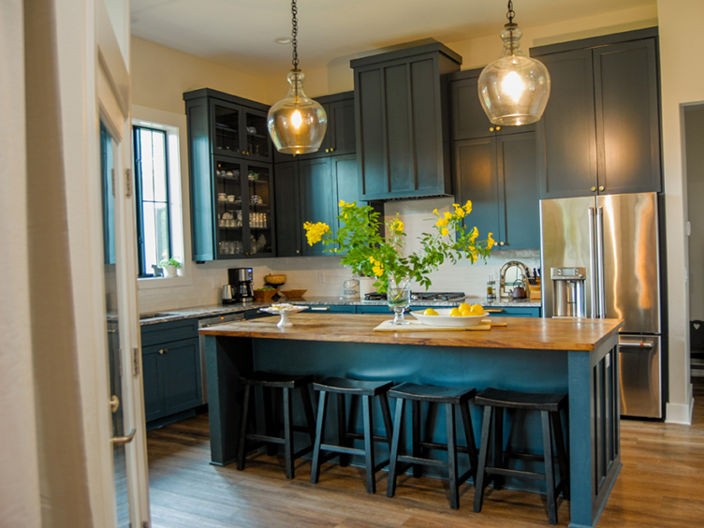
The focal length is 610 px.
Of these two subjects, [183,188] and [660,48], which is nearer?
[660,48]

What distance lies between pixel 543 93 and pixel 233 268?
4220 mm

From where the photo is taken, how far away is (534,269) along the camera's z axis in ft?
18.1

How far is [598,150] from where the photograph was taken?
188 inches

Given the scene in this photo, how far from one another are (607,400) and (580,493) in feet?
2.05

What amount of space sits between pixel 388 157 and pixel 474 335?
292 centimetres

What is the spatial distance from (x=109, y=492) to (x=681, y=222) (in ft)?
14.6

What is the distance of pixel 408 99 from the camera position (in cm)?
553

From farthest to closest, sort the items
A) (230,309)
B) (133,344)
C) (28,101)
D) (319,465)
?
(230,309) → (319,465) → (133,344) → (28,101)

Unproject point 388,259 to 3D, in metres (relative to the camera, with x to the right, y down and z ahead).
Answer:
(0.20, -0.02, 3.43)

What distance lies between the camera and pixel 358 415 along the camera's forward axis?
3776 mm

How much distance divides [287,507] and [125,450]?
1428 mm

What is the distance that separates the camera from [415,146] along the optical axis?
5.53 m

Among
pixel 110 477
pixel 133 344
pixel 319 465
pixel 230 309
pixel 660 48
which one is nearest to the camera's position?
pixel 110 477

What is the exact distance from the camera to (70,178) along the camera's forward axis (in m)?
0.86

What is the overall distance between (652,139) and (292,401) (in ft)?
10.9

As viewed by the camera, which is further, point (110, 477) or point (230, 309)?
point (230, 309)

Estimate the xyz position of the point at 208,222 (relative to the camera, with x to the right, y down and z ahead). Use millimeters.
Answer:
(-1331, -387, 5733)

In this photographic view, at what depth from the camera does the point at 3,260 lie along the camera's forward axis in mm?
706

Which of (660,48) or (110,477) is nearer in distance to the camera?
(110,477)

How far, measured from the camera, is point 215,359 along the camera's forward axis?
12.8 ft

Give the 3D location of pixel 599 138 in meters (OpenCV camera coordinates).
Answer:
(1.95, -0.99, 4.78)

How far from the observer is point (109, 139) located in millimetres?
1878
